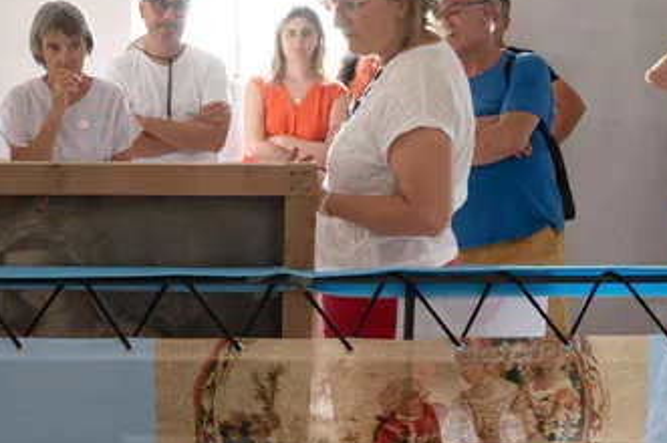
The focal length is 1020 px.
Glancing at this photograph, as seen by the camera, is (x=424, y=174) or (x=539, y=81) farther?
(x=539, y=81)

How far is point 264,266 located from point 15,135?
5.84 feet

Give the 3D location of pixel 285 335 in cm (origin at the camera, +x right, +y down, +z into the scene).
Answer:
(-7, 16, 141)

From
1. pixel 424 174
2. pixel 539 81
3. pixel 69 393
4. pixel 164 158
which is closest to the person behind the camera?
pixel 69 393

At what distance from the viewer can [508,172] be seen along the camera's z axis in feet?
8.58

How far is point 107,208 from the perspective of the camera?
1393mm

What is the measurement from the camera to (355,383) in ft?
4.41

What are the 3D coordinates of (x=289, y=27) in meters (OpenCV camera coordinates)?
(-0.19, -0.83, 4.39)

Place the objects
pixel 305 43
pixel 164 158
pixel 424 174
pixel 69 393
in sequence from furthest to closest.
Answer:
pixel 305 43 → pixel 164 158 → pixel 424 174 → pixel 69 393

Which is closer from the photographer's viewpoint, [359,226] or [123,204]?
[123,204]

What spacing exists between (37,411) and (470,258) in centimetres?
150

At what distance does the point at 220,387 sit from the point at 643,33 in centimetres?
548

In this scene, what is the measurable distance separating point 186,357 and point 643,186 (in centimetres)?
547

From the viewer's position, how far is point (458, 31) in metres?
2.61

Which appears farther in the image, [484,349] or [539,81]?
[539,81]

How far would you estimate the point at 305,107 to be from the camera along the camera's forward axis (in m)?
4.35

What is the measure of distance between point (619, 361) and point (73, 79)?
197 centimetres

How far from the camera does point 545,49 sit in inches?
246

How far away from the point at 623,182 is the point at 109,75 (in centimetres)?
374

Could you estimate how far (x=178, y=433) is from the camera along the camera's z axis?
1.32 m

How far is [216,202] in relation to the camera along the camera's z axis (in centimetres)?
140

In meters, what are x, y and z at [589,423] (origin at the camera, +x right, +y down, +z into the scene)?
(0.33, 0.27, 1.40)

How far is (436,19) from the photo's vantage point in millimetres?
2694
